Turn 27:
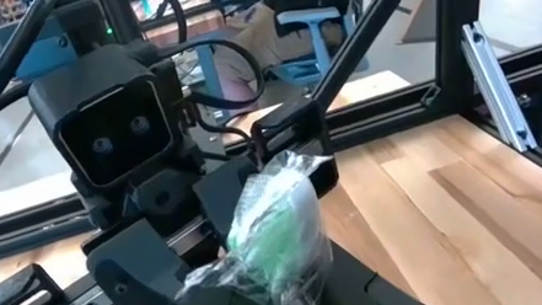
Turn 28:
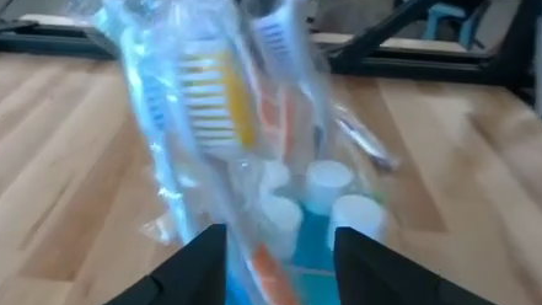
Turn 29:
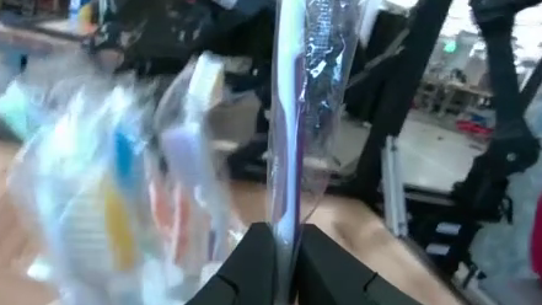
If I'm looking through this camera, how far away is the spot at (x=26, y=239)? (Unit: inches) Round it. roughly 13in
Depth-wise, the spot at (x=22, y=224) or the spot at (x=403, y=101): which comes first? the spot at (x=22, y=224)
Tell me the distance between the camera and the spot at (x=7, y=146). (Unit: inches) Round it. roughly 19in
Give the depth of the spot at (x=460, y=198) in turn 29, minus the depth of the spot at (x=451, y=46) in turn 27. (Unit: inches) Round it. 10in
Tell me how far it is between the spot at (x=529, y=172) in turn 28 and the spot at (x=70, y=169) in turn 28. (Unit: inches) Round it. roughly 17in
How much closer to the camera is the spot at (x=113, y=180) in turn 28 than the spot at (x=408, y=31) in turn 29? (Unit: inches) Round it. 10in
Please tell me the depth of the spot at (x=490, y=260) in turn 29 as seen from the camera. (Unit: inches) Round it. roughly 92in
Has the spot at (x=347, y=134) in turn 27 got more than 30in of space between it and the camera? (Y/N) N
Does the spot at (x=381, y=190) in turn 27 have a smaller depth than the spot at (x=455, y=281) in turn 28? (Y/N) N
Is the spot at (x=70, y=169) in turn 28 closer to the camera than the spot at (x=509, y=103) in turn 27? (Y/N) Y
